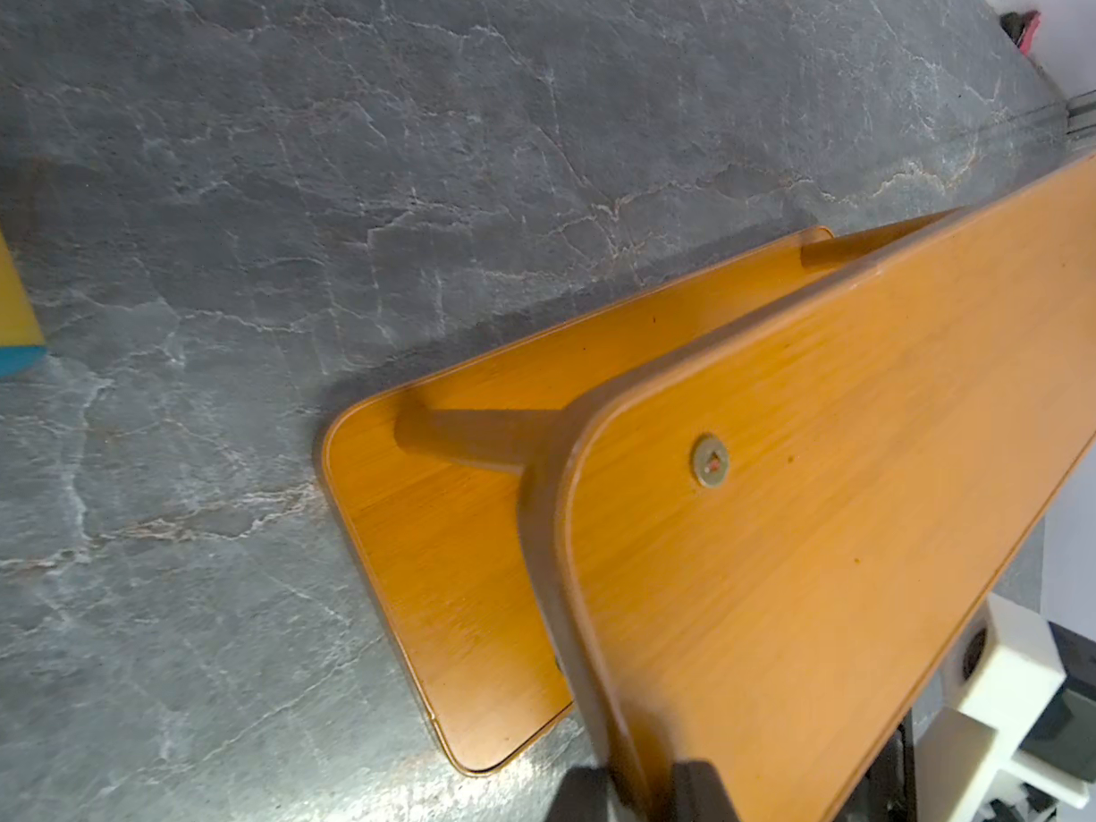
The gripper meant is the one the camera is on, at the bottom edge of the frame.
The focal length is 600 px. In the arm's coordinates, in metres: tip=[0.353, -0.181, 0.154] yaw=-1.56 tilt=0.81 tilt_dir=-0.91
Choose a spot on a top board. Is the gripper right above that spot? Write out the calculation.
Top board: at (831, 481)
Where the gripper would land: (626, 796)
Error right in the image ≈ 0.044 m
Error up in the image ≈ 0.045 m
Image right, in the arm's axes = (cos(yaw), sin(yaw)) = (cos(-1.56), sin(-1.56)) = (0.011, -1.000)
Image up, in the arm's axes = (-sin(yaw), cos(yaw)) = (1.000, 0.011)
Move = error right * image right + error up * image up = 0.044 * (0.011, -1.000) + 0.045 * (1.000, 0.011) = (0.045, -0.044) m
Target = tip + move = (0.353, -0.181) + (0.045, -0.044) = (0.398, -0.225) m
Distance to move = sqrt(0.045^2 + (-0.044)^2) = 0.063 m
Lined up (within 0.02 m)? 0.063 >= 0.02, so no
